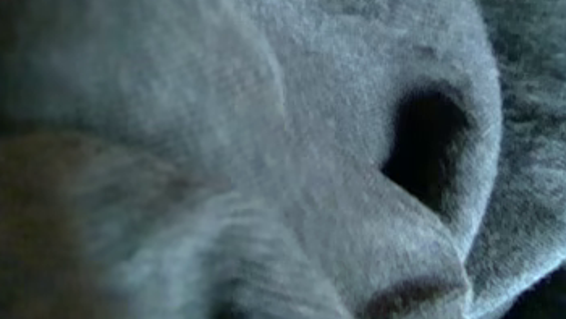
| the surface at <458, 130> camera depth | 98 millimeters |
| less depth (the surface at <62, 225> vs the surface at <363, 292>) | The surface at <62, 225> |
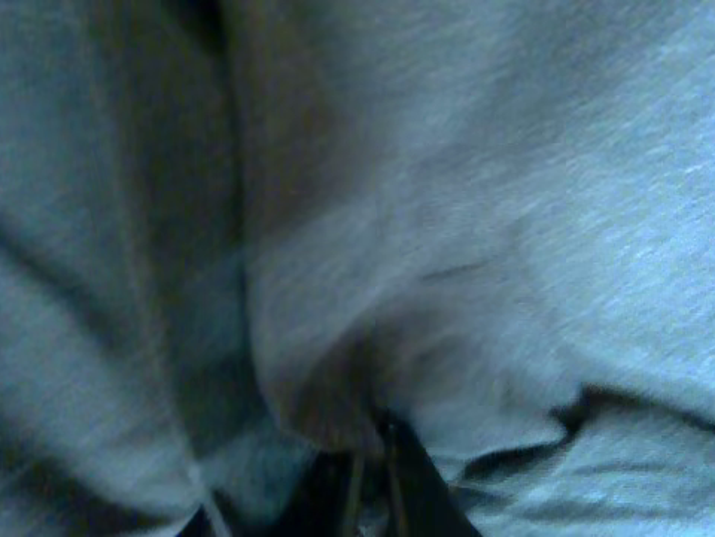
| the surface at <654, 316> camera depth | 99 millimeters |
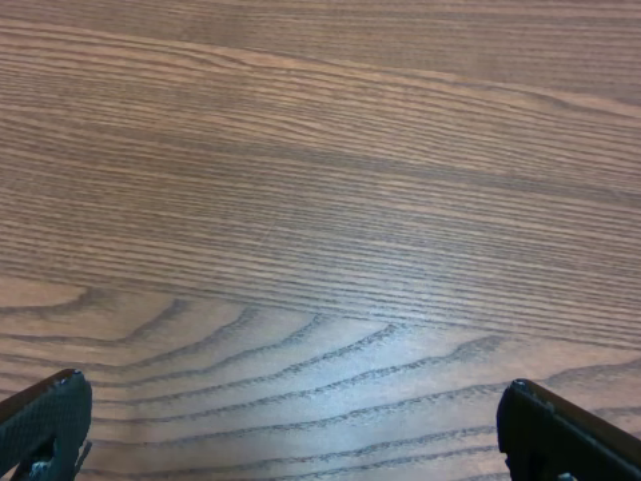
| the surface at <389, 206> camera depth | 223 millimeters |
